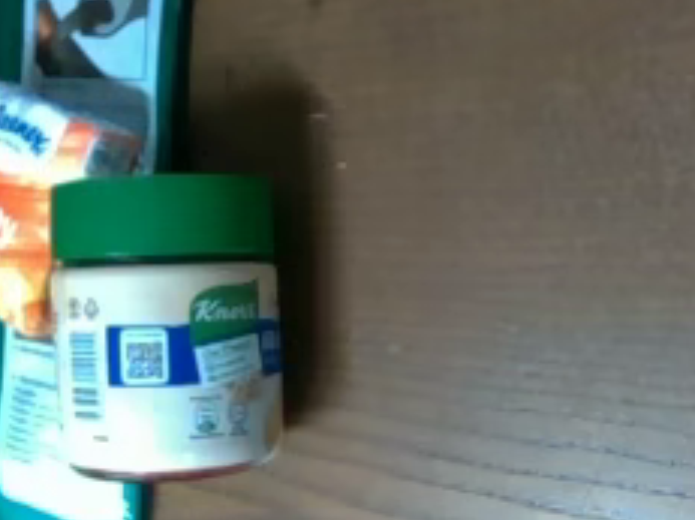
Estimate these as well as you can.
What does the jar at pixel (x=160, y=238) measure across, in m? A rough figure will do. ~0.06 metres
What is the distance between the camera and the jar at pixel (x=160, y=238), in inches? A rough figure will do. ~10 inches
